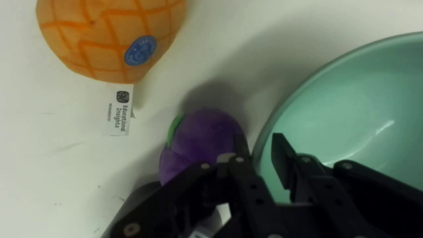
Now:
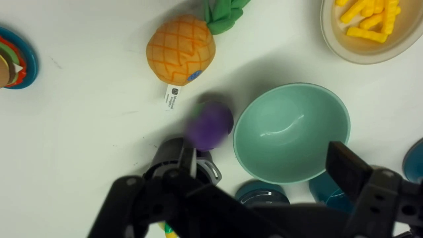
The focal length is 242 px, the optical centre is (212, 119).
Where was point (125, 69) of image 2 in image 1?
[45, 72]
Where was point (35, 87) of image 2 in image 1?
out of view
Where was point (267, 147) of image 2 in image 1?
hidden
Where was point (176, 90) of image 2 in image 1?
[125, 93]
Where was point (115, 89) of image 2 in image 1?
[37, 108]
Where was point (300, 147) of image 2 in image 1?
hidden
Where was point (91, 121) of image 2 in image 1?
[13, 166]
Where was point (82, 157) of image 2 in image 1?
[14, 225]
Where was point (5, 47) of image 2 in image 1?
out of view
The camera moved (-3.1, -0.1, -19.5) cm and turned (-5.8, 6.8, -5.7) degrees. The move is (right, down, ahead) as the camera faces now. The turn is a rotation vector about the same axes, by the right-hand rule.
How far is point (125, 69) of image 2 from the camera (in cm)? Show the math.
Match in image 1: (45, 72)
Lens distortion: small
Corrected for the turn = (45, 72) rotated by (5.8, -6.8, 5.7) degrees = (0, 20)
Parallax in x = 0 − 125 = -125 px
Pixels from centre = 0 − 212 = -212 px
Depth = (focal length × move right − pixels from centre × move ahead) ÷ parallax = (242 × (-3.1) − (-212) × (-19.5)) ÷ (-125) = (-750.2 − 4134) ÷ (-125) = -4884.2 ÷ (-125) = 39.1 cm
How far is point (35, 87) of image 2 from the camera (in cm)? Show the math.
Match in image 1: out of view, so can't triangulate
Depth ≈ 40.5 cm
